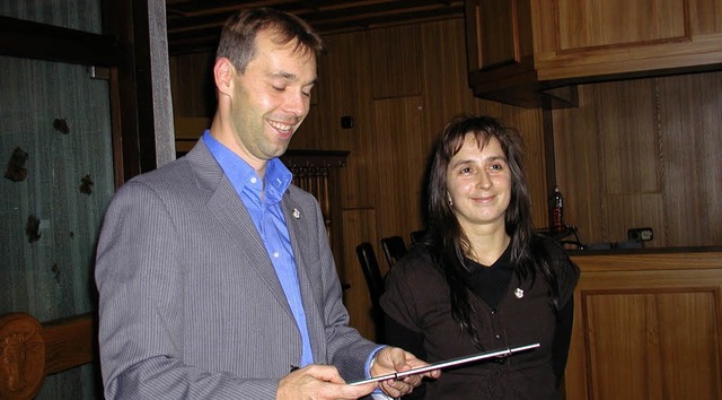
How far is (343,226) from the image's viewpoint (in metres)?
7.02

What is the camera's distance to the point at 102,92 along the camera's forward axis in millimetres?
2613

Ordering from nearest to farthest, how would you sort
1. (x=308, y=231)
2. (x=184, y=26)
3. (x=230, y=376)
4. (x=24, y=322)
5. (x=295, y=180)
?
(x=230, y=376) < (x=308, y=231) < (x=24, y=322) < (x=295, y=180) < (x=184, y=26)

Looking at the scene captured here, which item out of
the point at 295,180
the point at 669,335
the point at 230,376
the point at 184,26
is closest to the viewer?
the point at 230,376

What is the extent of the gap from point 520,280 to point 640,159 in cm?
440

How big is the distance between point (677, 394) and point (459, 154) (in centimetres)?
197

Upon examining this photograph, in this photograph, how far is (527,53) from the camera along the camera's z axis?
13.2 ft

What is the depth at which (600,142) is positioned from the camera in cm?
592

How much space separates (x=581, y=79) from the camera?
3926 millimetres

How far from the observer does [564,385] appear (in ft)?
10.7

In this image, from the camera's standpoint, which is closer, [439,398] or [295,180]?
[439,398]

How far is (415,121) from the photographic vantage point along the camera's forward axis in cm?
673

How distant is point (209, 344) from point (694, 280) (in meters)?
2.55

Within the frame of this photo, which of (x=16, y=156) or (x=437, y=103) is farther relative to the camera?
(x=437, y=103)

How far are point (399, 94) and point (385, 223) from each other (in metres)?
1.27

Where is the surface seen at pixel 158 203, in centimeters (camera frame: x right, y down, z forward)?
(-35, 1, 122)

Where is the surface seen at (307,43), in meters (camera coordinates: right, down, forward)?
(-0.11, -0.32, 1.41)

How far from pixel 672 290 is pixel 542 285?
1.55m

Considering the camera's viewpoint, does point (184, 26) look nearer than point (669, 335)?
No

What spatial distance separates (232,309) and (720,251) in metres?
2.55

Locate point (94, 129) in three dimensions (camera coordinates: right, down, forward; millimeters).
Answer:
(-996, -263, 2600)

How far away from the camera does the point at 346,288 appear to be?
634 centimetres

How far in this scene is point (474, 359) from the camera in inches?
49.8
